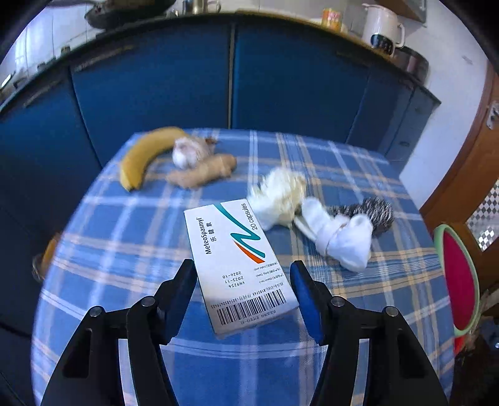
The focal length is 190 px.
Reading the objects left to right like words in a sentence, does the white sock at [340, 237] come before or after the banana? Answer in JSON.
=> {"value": "after"}
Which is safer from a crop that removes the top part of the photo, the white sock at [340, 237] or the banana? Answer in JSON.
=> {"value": "the white sock"}
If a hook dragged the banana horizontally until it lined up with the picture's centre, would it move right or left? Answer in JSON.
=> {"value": "right"}
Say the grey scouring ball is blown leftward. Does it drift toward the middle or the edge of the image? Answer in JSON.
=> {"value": "the middle"}
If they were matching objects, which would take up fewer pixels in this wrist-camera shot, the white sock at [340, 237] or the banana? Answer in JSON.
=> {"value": "the banana"}
